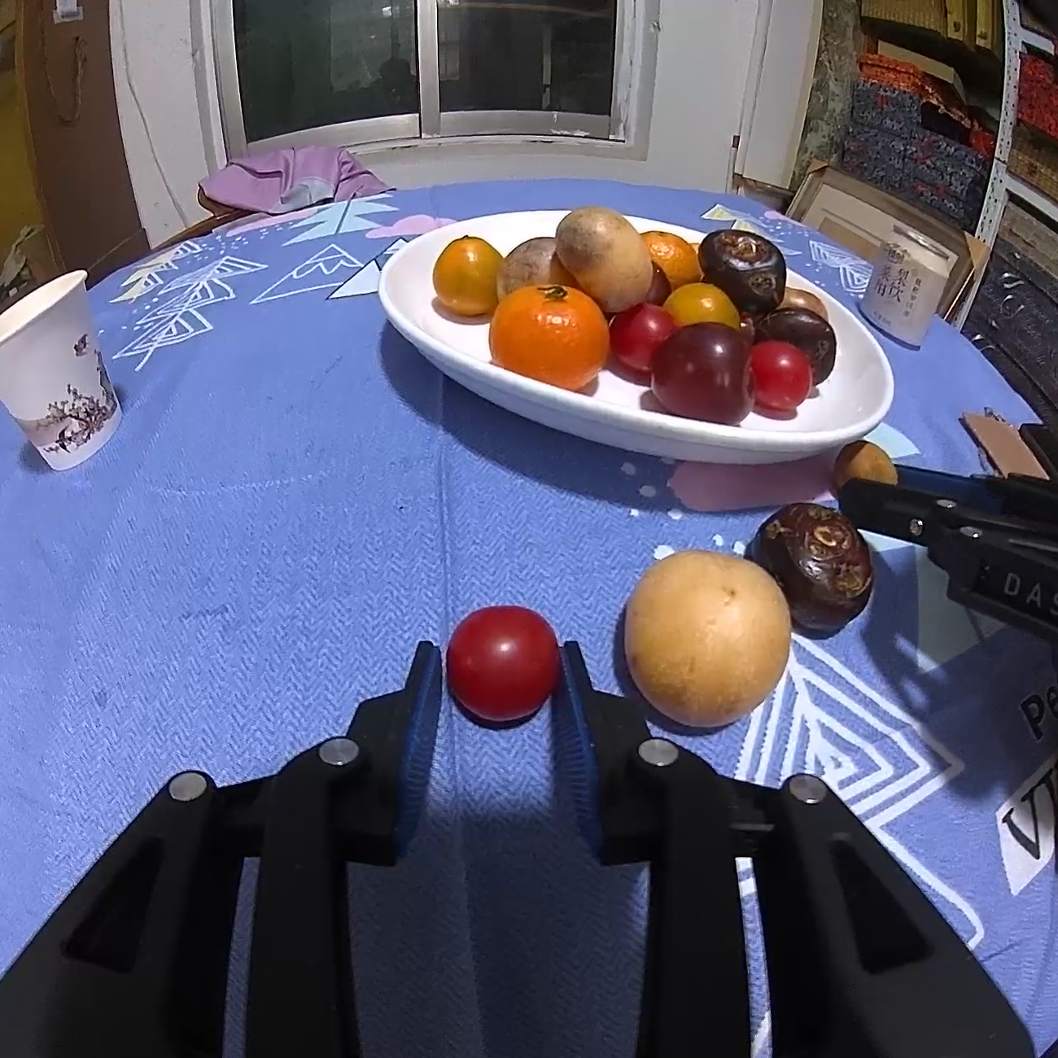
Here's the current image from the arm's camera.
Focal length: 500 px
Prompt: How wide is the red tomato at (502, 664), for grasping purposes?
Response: Around 26 mm across.

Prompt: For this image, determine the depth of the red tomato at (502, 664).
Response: I'd say 108 mm.

